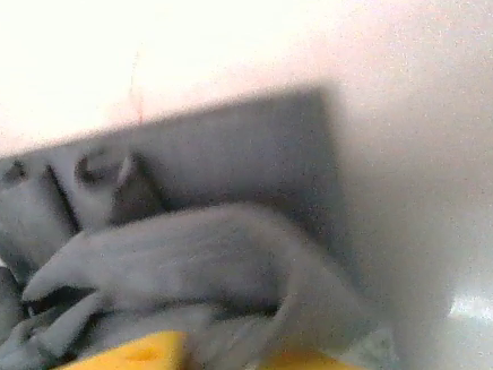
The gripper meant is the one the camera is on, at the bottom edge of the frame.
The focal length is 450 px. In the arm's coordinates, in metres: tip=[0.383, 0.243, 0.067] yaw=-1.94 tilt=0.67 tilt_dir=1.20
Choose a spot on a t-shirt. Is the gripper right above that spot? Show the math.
T-shirt: at (187, 250)
Going straight down, the gripper lands at: (277, 290)
Gap right in the image ≈ -0.028 m
Gap up in the image ≈ 0.001 m
Image right, in the arm's axes = (cos(yaw), sin(yaw)) = (cos(-1.94), sin(-1.94)) = (-0.361, -0.933)
Image up, in the arm's axes = (-sin(yaw), cos(yaw)) = (0.933, -0.361)
Move = gap right × image right + gap up × image up = -0.028 × (-0.361, -0.933) + 0.001 × (0.933, -0.361) = (0.011, 0.026) m
New position = tip + move = (0.383, 0.243) + (0.011, 0.026) = (0.394, 0.269) m
Distance to move = √(0.011² + 0.026²) = 0.028 m
Lined up (within 0.02 m)? 0.028 ≥ 0.02, so no
